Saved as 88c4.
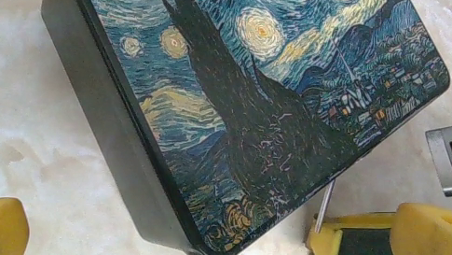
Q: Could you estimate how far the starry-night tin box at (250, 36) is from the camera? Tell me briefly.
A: The starry-night tin box at (250, 36) sits about 7.9 inches away.
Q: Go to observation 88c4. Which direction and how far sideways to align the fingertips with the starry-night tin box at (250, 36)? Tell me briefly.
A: 0.9 inches right, roughly.
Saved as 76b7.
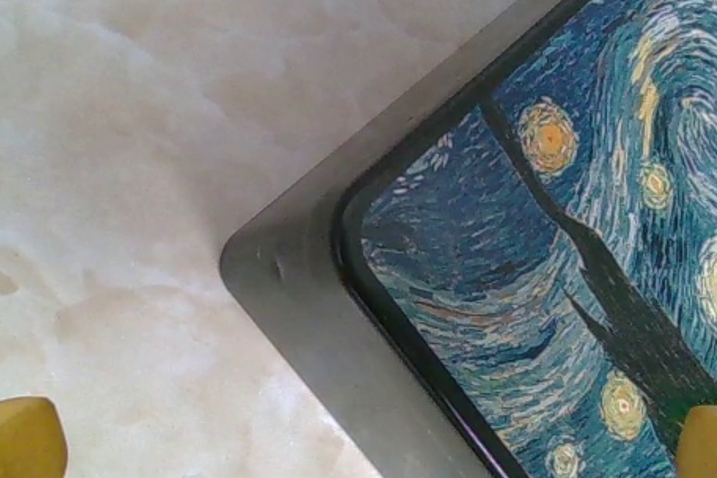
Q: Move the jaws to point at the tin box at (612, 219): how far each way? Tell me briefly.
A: Slide 2.3 inches right and 0.2 inches up.
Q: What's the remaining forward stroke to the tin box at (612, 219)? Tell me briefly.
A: 2.4 inches.
